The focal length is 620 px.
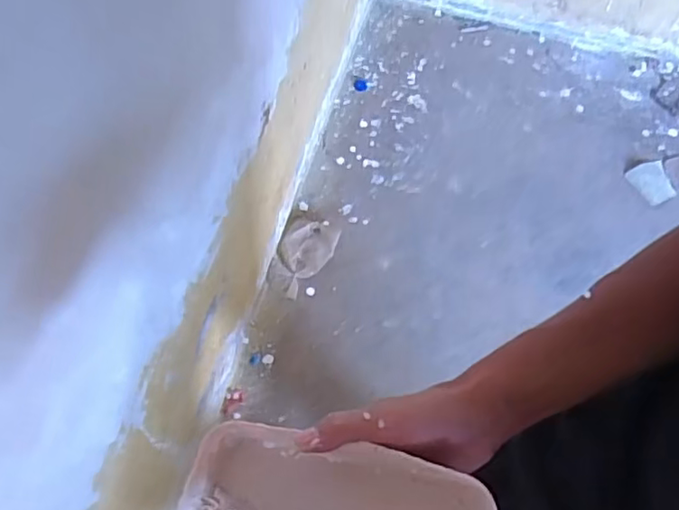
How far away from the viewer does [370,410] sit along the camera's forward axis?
38.2 centimetres

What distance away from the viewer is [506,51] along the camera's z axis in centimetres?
196.4

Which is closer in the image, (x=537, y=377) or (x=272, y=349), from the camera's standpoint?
(x=537, y=377)

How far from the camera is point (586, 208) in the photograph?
1695 millimetres

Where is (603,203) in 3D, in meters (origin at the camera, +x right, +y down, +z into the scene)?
(0.702, -0.138, 1.701)

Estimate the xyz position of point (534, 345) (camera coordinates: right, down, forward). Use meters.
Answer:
(0.127, 0.059, 0.412)

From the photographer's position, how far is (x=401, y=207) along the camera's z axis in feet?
5.512

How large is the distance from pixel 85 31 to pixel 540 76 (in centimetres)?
143.1

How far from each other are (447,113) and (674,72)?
72.2 centimetres

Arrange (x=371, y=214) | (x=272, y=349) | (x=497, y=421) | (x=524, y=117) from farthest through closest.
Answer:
(x=524, y=117) > (x=371, y=214) > (x=272, y=349) > (x=497, y=421)

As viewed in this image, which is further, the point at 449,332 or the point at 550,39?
the point at 550,39

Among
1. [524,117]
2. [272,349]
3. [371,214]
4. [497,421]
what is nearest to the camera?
[497,421]

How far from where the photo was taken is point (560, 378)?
1.363 feet

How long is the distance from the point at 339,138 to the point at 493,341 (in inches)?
27.28

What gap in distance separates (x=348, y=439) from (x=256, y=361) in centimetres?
111.1

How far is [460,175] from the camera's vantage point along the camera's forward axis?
173.1 centimetres

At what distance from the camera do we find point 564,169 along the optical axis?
69.14 inches

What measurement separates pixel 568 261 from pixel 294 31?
0.921m

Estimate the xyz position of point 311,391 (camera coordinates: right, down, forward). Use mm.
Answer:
(-67, 320, 1464)

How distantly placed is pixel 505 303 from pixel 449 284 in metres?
0.143

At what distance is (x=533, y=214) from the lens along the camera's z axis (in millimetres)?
1676

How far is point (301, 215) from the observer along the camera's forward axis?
5.373ft

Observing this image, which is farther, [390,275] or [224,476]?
[390,275]
